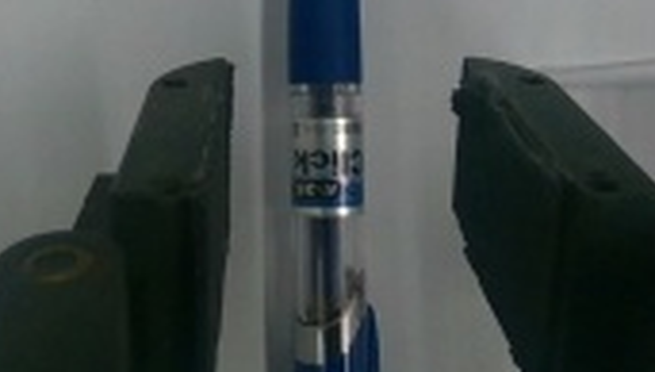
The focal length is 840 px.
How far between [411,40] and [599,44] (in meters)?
0.041

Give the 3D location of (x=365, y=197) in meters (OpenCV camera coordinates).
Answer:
(0.006, 0.002, 0.142)

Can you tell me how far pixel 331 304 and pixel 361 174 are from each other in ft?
0.066

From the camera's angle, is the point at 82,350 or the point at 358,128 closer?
the point at 82,350

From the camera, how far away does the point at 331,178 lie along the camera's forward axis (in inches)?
4.97

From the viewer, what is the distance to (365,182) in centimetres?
14.2

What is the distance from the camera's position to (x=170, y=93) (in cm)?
8.8

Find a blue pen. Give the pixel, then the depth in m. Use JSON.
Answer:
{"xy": [323, 5], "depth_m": 0.125}

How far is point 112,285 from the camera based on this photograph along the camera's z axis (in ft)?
0.216

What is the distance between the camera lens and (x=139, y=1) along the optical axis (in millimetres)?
124

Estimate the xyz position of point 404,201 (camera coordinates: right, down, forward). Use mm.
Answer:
(13, 2, 145)

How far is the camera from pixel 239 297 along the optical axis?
13.3 centimetres

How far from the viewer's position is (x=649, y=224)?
7.3cm

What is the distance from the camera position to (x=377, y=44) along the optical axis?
0.141 meters

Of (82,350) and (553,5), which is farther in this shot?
(553,5)

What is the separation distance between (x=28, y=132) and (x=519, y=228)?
7.2cm

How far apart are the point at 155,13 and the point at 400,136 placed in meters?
0.047
